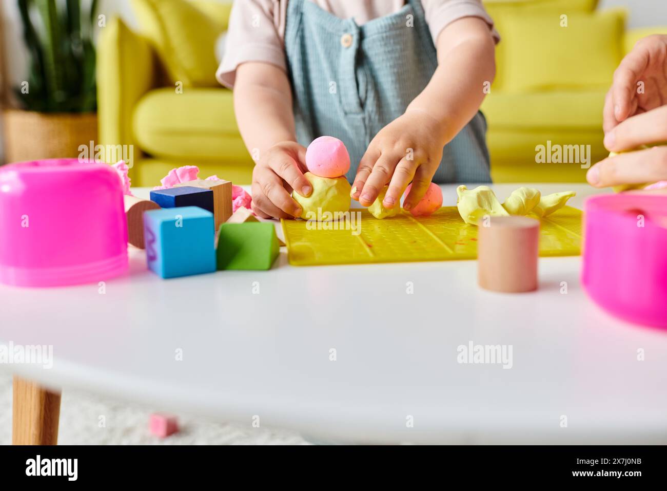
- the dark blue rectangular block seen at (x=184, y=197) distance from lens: 70.7 centimetres.
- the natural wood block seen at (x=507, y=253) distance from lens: 60.2 centimetres.
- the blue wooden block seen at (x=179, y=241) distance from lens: 64.0 centimetres.
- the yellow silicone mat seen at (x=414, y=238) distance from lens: 73.0 centimetres.
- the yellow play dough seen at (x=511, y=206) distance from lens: 75.8 centimetres.
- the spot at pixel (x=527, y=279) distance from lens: 60.6 centimetres.
